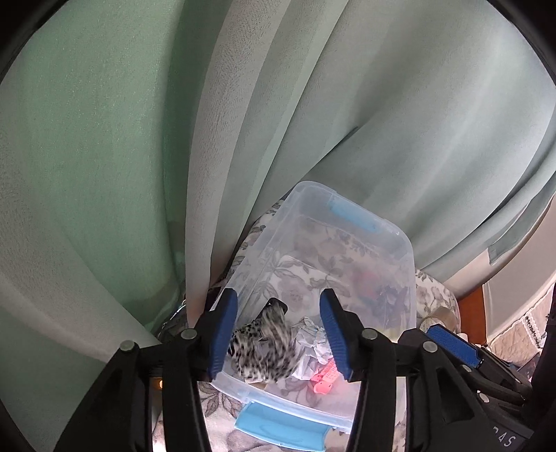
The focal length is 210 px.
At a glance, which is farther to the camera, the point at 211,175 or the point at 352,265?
the point at 352,265

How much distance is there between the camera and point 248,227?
0.435 m

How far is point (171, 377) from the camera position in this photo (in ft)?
0.165

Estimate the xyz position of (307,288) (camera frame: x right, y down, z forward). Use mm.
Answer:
(57, 96, 388)

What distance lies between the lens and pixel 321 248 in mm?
418

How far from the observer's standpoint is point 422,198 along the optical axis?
0.376m

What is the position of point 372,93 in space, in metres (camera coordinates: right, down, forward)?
(0.161, -0.238, 0.272)

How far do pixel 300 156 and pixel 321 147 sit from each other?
4.4 cm

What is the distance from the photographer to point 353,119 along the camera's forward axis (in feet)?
1.038

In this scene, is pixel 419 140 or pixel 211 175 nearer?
pixel 211 175

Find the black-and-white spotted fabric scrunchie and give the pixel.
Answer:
(263, 344)

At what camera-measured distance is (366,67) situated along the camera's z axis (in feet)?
0.772

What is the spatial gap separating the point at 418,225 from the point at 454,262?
0.197 metres

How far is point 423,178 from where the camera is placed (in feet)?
1.097

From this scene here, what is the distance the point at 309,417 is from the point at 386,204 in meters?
0.407

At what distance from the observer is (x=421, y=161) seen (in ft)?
1.027

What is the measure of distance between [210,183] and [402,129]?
1.065 ft

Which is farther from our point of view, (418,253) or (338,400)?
(418,253)
